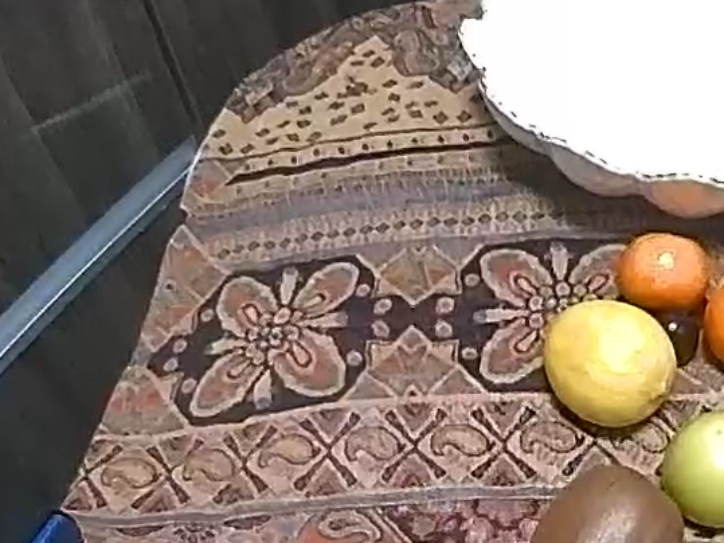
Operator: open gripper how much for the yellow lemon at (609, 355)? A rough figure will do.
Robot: 6 cm
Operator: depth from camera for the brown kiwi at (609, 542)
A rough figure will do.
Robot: 29 cm
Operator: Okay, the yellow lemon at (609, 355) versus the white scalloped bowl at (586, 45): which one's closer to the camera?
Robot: the yellow lemon
